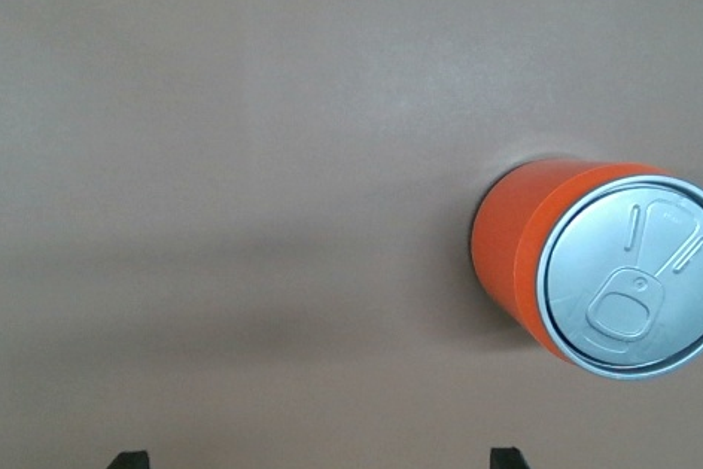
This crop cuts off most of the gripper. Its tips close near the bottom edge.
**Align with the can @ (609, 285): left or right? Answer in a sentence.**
To line up with the can @ (609, 285), the gripper must shift right.

